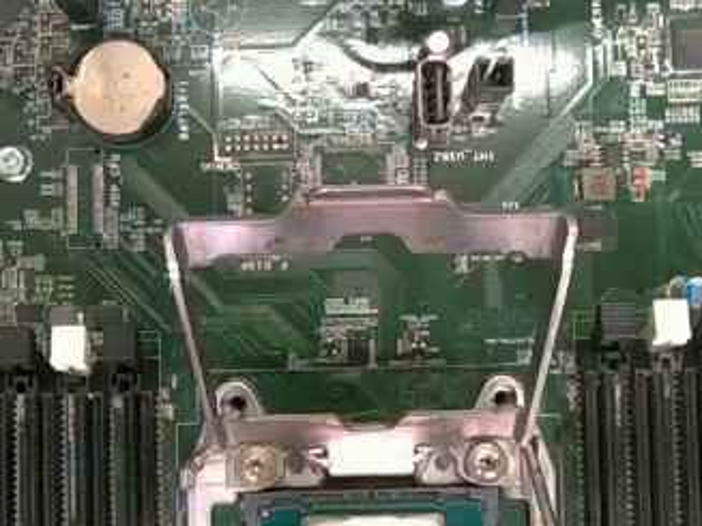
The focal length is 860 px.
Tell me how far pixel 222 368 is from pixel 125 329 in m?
0.023

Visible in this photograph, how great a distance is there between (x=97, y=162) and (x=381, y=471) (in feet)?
0.288

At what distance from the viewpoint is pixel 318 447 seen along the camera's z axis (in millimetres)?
169

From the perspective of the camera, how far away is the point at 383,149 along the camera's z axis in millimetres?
182

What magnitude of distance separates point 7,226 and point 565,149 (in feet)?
0.391

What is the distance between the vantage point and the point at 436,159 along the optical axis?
18.2cm

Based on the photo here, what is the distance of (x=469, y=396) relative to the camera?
17.6cm

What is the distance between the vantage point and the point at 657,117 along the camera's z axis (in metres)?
0.183

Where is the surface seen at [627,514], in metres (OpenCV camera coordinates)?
(0.057, 0.051, 0.172)

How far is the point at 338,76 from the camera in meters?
0.184

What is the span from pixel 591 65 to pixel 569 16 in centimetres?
1.2

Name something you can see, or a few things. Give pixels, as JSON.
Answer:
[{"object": "cpu cover", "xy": [374, 232]}]

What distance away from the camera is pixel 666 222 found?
0.592 feet

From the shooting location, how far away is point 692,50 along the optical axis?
0.185m

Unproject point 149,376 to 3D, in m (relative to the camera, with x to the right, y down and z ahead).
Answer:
(-0.042, 0.024, 0.176)
